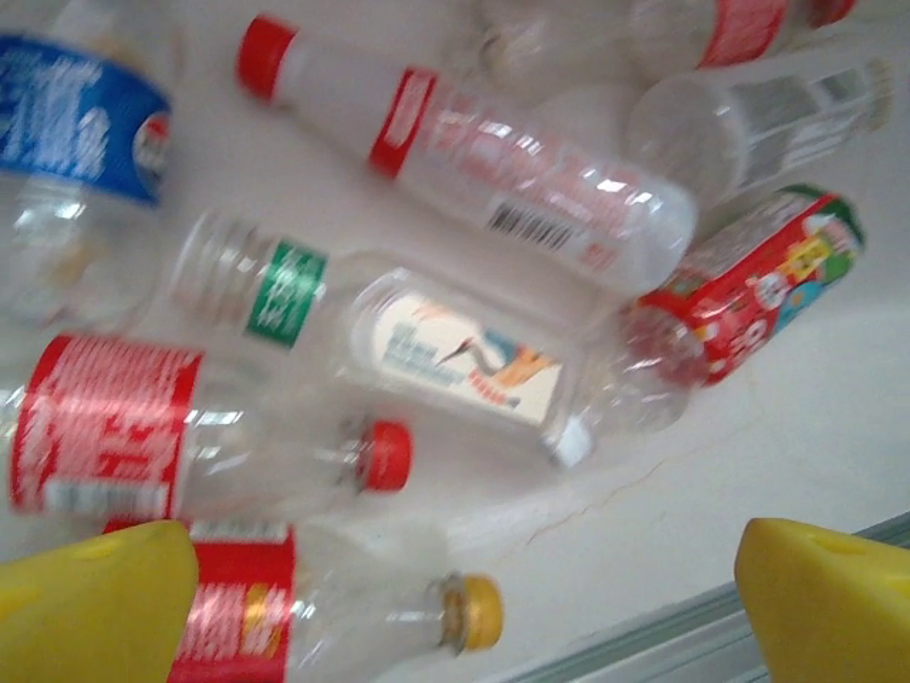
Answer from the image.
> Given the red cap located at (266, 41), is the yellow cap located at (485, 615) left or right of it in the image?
right
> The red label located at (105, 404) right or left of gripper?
left
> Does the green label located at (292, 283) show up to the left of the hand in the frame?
yes
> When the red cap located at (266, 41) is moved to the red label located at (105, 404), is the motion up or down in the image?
down
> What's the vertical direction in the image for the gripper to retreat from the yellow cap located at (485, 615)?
up
